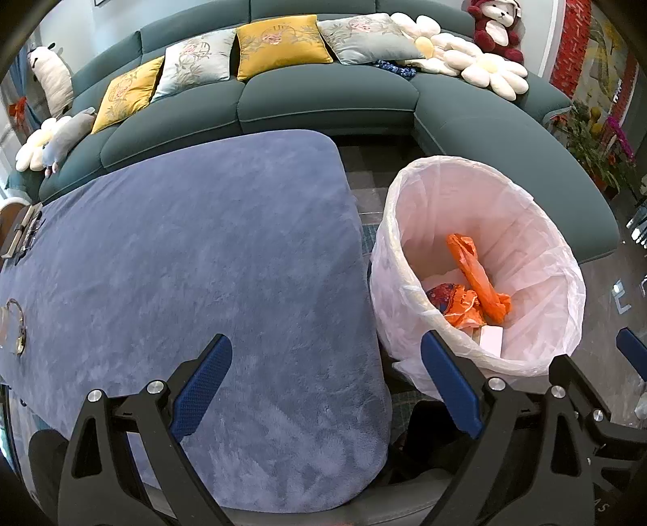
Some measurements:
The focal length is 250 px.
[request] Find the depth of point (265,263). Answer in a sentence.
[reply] From where the picture was taken, point (265,263) is about 28.4 centimetres away.
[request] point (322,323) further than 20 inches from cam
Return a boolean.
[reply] False
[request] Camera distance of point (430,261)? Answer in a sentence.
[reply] The depth of point (430,261) is 36.3 centimetres.
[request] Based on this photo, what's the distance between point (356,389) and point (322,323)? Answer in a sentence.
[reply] The actual distance between point (356,389) and point (322,323) is close to 7.4 centimetres.
